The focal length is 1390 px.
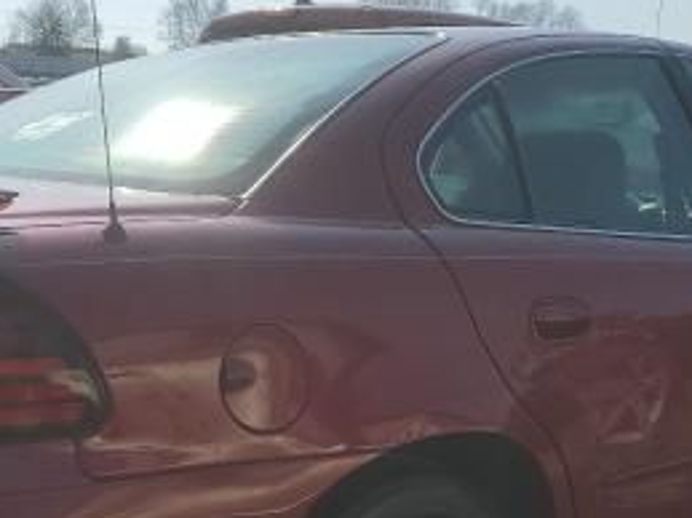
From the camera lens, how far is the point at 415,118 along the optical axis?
8.68 ft

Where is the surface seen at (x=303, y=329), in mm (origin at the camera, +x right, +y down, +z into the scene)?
(-69, 114, 2234)

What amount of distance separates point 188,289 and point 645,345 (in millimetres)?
1121

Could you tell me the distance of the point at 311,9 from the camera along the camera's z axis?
4830 millimetres

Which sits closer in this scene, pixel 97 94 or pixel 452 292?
pixel 452 292

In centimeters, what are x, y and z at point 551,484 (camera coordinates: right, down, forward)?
(40, 44, 267)

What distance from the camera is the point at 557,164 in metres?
2.93

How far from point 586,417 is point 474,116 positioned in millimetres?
635

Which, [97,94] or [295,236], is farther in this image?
[97,94]

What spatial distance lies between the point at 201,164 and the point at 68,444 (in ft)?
2.54

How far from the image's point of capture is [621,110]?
124 inches

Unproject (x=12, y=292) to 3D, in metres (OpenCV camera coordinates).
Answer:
(-0.48, 0.05, 1.98)

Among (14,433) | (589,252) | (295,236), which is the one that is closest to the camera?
(14,433)

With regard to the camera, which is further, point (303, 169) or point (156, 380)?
point (303, 169)

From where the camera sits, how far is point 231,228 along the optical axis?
2270mm

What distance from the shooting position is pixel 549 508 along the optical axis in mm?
2691

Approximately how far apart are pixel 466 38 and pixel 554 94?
224 millimetres

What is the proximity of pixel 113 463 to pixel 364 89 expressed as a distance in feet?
3.28

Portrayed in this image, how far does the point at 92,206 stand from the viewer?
228cm

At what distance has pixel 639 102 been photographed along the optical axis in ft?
10.6

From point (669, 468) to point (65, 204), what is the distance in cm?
142

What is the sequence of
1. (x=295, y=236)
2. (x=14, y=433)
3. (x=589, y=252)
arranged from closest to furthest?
(x=14, y=433)
(x=295, y=236)
(x=589, y=252)

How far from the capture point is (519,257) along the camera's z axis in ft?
8.70
